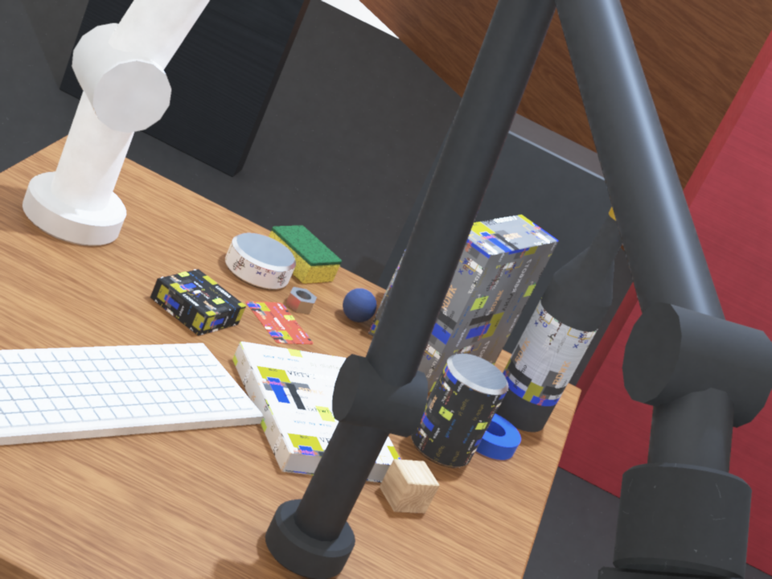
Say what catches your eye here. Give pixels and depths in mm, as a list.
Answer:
- book (297, 404): 1594 mm
- ball (359, 305): 1845 mm

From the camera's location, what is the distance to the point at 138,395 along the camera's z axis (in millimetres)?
1502

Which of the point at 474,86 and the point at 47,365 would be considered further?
the point at 47,365

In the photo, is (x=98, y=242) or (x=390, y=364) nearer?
(x=390, y=364)

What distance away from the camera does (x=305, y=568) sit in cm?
137.5

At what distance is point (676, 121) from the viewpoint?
16.482ft

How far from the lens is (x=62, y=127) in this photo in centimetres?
419.6

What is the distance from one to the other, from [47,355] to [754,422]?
2.35 m

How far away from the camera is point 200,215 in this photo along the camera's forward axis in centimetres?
195.3

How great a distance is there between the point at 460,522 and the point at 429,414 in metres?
0.13

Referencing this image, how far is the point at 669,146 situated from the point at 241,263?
3435mm

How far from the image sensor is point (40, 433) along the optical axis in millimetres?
1390

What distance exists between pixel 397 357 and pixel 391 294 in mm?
55

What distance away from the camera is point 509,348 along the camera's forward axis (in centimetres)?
357.7

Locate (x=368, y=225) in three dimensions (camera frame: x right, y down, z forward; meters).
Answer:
(-0.052, -0.192, 4.472)

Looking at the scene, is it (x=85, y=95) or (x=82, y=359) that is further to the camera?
(x=85, y=95)

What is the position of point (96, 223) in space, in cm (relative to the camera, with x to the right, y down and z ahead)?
(-33.9, -7.7, 174.6)

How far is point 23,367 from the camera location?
1463mm
